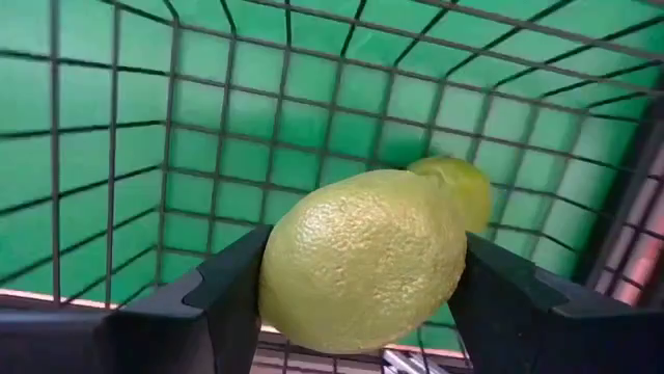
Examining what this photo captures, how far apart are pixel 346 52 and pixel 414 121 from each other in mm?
57

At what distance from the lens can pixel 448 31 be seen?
0.20 metres

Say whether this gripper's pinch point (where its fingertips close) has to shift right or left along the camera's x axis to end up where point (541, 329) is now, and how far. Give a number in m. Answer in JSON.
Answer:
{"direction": "right", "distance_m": 0.029}

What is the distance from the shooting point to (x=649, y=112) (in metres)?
0.20

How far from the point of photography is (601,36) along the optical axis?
197mm

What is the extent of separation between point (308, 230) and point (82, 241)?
19.3 centimetres

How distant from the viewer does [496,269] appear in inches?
2.96

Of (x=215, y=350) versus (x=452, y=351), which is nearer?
(x=215, y=350)

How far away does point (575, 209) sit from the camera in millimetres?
221

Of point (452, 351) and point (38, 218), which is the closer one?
point (38, 218)

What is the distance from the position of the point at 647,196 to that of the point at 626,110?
0.06 m

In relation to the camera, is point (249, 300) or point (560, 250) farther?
point (560, 250)

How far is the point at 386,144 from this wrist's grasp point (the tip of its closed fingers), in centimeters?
10.7

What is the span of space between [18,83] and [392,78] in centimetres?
21.6

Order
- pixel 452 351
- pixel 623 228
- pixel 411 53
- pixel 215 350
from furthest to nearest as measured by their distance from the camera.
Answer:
pixel 452 351 → pixel 623 228 → pixel 411 53 → pixel 215 350

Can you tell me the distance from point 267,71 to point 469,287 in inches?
6.24

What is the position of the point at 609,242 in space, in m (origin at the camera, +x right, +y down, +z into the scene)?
(0.187, 0.037, 0.223)

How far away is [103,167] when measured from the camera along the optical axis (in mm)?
208

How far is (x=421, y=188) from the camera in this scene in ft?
0.28

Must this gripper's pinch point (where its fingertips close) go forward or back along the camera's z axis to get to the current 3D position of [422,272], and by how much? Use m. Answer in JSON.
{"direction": "back", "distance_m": 0.031}

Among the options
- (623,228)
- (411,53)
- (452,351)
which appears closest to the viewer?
(411,53)

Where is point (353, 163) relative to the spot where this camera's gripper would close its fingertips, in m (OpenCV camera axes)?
(0.003, -0.033, 0.098)

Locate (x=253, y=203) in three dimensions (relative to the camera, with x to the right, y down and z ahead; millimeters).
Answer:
(-49, 10, 213)

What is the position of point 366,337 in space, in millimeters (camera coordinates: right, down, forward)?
(9, 36, 81)

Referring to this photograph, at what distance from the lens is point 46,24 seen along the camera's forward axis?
18.4cm

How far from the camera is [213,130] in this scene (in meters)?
0.20

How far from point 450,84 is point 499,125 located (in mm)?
40
